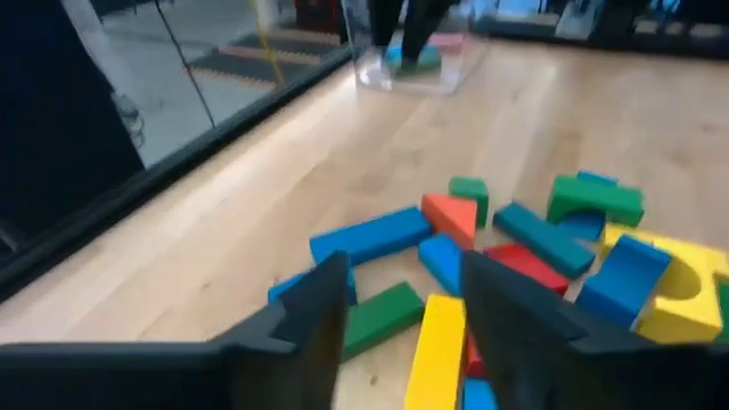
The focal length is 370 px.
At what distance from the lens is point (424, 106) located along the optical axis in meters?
0.460

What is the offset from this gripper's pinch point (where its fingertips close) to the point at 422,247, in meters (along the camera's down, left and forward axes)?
(0.009, -0.029, 0.153)

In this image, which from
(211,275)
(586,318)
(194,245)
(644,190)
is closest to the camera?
(586,318)

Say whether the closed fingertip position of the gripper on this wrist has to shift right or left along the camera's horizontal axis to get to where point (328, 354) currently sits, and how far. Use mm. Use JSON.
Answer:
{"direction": "left", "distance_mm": 19}

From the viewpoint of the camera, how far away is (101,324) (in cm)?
24.3

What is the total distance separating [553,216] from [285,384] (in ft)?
0.933

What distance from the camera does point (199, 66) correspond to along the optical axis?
118.18 inches

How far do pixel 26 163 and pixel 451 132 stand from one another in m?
1.237

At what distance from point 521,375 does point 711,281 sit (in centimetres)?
22.0

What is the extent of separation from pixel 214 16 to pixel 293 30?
45.73 inches

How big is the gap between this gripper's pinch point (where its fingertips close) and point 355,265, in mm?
164

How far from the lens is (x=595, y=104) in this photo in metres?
0.443

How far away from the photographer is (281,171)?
0.367 metres

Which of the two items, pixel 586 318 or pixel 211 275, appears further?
pixel 211 275

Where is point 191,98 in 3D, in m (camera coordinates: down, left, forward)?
(-0.764, 1.216, 2.542)

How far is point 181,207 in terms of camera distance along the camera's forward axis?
1.081 feet

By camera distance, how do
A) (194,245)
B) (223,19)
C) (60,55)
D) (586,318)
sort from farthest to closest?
(223,19) → (60,55) → (194,245) → (586,318)

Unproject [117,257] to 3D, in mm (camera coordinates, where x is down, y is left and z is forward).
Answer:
(39, 196, 287)

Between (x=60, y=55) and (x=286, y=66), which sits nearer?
(x=60, y=55)

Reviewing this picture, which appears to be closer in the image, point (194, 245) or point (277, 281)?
point (277, 281)

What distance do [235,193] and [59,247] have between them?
0.455 ft

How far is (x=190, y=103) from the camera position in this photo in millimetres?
2493

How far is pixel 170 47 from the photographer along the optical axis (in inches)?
134.57

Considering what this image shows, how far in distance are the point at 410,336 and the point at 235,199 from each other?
0.664ft

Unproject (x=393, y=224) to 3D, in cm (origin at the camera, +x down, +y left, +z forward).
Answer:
(1.2, -2.0, 28.1)

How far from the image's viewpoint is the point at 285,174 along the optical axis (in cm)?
36.1

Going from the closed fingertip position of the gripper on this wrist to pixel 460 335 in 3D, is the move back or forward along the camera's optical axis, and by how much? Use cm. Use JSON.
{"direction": "forward", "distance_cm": 9.9}
